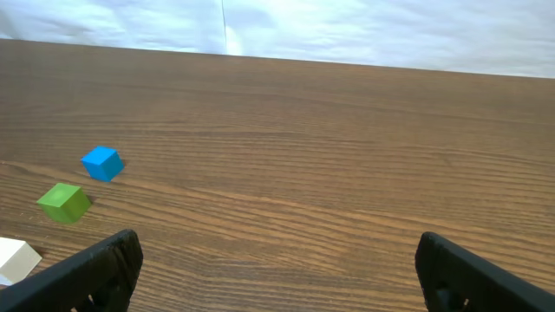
(1) Am I right that the green cube at column 64, row 203 is wider than 1.7cm? Answer yes or no.
Solution: Yes
(2) Not the length, the width: how wide is the blue cube at column 102, row 163? Report lengths in cm. Answer in a sentence.
Solution: A gripper closing on the blue cube at column 102, row 163 needs an opening of about 3.5cm.
(3) Camera-to-blue cube at column 102, row 163 range? Report lengths in cm. Answer in a sentence.
Solution: Seen from the camera, the blue cube at column 102, row 163 lies at a depth of 30.3cm.
(4) Is the green cube at column 64, row 203 or is the white cube at column 20, row 258 the farther one from the camera? Answer in a sentence.
Solution: From the camera's viewpoint, the farther of the green cube at column 64, row 203 and the white cube at column 20, row 258 is the green cube.
